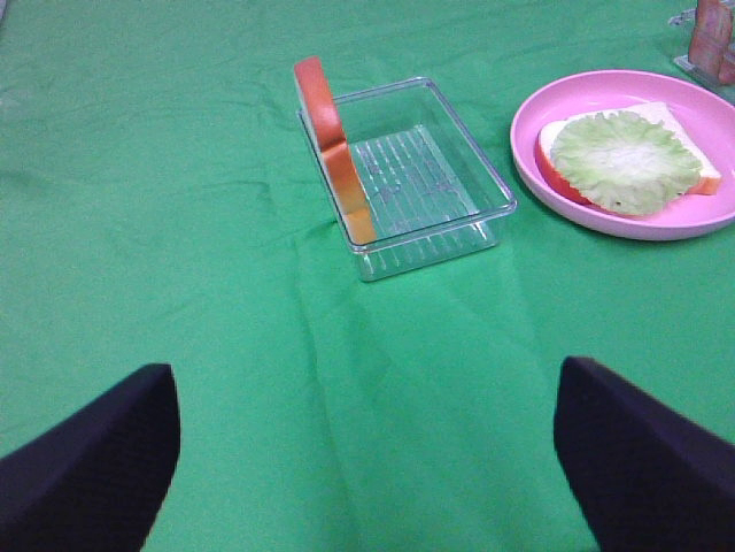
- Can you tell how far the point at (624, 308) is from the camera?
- Around 41.9 centimetres.
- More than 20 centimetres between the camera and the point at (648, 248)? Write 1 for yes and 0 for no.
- 1
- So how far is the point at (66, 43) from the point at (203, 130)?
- 29.7 centimetres
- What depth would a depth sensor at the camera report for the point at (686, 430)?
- Approximately 8.8 centimetres.
